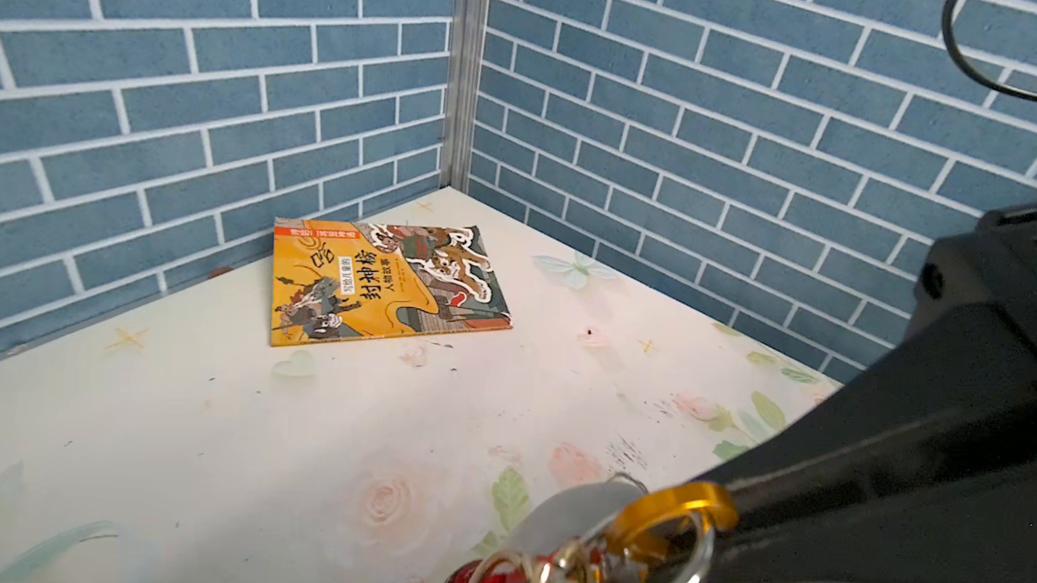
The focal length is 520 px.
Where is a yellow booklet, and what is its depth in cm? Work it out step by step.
Position in the image: (365, 279)
Endpoints: (274, 282), (497, 282)
Span in pixels = 497 - 274 = 223 px
Actual span: about 22.3 cm
Distance from the camera = focal length * actual span / span in pixels = 520 * 22.3 / 223 = 52.0 cm
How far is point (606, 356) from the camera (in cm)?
55.4
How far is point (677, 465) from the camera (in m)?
0.458
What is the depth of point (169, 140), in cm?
46.3
